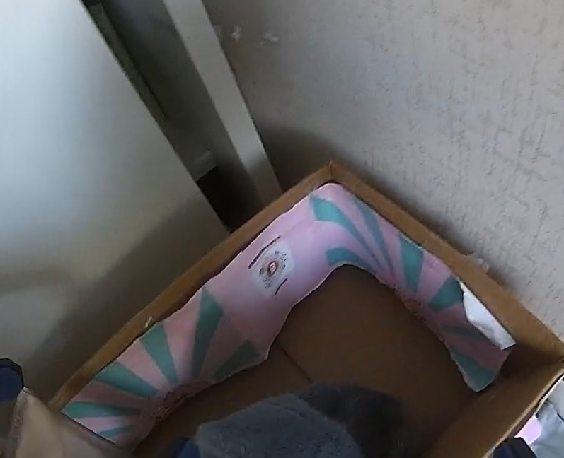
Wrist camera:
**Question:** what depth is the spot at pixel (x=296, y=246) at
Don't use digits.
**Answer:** twenty-five centimetres

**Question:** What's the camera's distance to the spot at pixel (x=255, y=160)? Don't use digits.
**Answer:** twenty-eight centimetres

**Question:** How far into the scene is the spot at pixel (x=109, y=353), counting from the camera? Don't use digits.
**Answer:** twenty-two centimetres

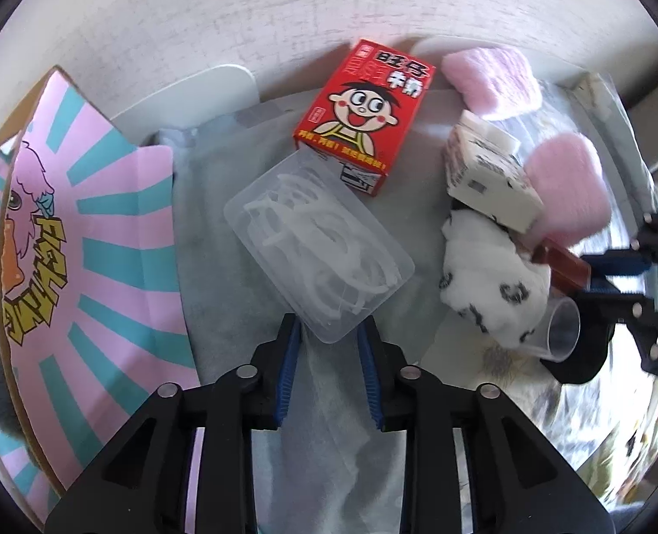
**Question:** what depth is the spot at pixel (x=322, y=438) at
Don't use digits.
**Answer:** ten centimetres

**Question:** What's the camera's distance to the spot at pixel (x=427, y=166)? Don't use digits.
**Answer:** thirteen centimetres

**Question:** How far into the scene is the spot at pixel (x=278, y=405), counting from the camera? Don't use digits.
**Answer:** seven centimetres

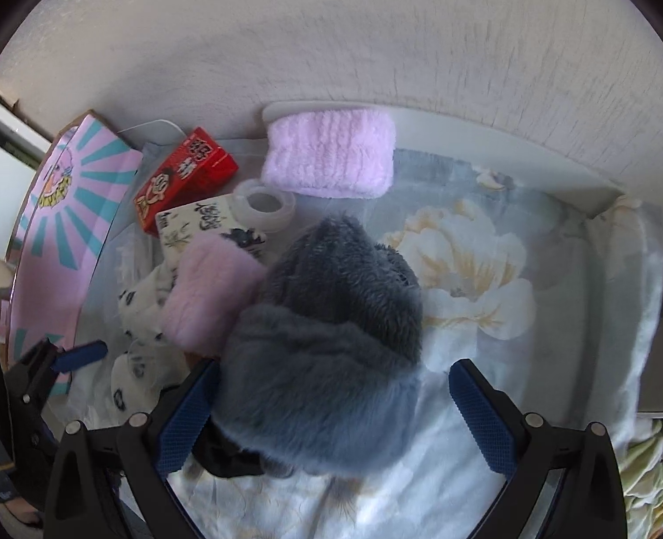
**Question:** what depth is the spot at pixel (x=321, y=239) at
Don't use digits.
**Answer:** ten centimetres

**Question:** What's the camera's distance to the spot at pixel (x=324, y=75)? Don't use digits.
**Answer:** twelve centimetres

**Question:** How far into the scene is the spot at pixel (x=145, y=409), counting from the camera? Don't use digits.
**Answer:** twelve centimetres

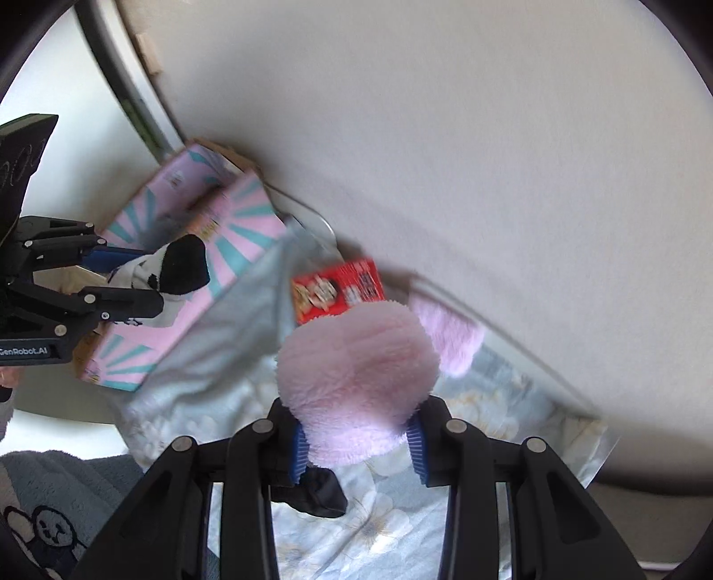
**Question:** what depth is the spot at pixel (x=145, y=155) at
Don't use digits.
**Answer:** twenty-six centimetres

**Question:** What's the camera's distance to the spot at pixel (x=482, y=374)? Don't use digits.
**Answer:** twenty-four centimetres

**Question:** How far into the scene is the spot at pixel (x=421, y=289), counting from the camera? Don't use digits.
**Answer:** twenty-four centimetres

